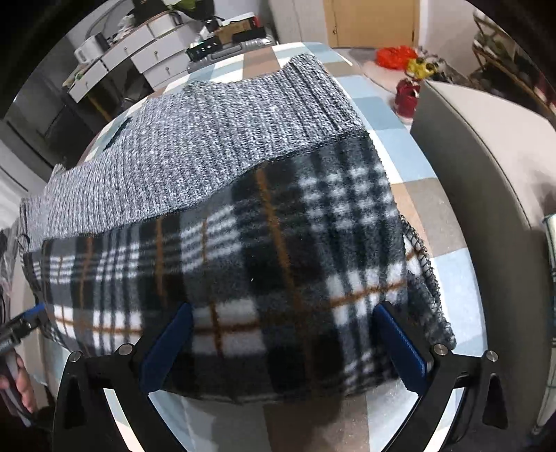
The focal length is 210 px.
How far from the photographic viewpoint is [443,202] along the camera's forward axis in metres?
0.121

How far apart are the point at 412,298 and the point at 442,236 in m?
0.050

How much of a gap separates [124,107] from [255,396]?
1786 mm

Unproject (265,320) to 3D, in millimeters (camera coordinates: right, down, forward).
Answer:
(-9, 38, 98)

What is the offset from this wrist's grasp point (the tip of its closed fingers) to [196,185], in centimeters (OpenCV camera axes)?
(-6.1, -7.4, 0.3)

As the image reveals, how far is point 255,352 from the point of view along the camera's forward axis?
0.095 metres

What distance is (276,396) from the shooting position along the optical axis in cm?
8.9

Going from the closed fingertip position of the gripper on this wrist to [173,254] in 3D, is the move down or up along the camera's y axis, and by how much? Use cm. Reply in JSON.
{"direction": "up", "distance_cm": 2.8}

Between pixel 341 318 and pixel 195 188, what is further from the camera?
pixel 195 188

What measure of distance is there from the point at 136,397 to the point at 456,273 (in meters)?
0.167

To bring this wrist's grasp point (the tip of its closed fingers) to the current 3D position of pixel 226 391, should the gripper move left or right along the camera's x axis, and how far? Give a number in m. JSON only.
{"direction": "left", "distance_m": 0.032}

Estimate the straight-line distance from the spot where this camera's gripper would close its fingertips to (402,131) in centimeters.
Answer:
16.8

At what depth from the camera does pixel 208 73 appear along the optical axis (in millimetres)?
299

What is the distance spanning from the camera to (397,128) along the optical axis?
5.97 inches

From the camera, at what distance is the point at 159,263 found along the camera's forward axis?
0.401 feet

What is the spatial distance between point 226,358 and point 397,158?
0.177 meters

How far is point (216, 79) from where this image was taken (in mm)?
276

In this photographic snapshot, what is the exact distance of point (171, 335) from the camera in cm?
8.0

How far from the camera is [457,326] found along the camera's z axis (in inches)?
3.59

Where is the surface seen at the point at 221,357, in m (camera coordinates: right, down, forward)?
(-0.033, 0.060, 0.096)

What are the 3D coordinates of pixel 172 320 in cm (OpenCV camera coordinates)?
(-5.3, 3.7, 8.6)

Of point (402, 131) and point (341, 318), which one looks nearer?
point (341, 318)

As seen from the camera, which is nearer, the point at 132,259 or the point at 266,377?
the point at 266,377
